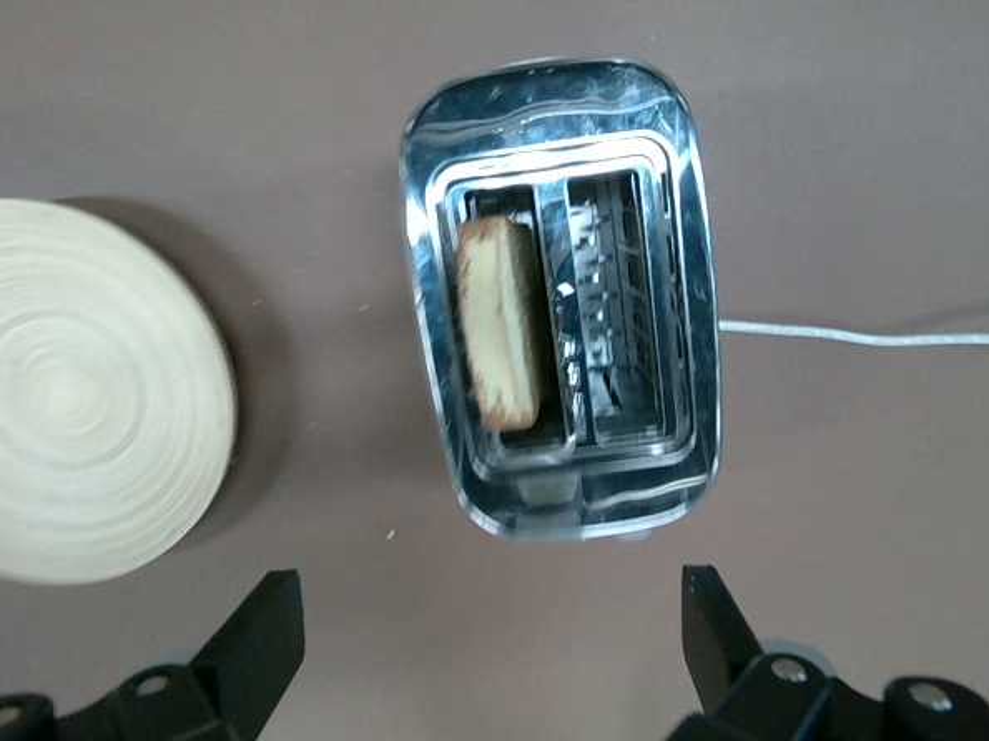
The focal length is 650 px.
Q1. In the picture from the camera on the wrist, what's the up/down difference between the toaster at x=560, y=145 and the gripper's direction line? (in meters) Use a full sentence.
A1. Relative to where the jaws point in the wrist view, the toaster is 0.138 metres up.

Q2. Given the gripper's current pointing direction, how far ahead of the fingertips is the toaster? (in meters) Use a full sentence.
A2. To be level with the toaster, the gripper must still advance 0.164 metres.

Q3. Gripper needs to go left or right to reach the toaster? Tell me briefly.
A3. The toaster lies to the gripper's right.

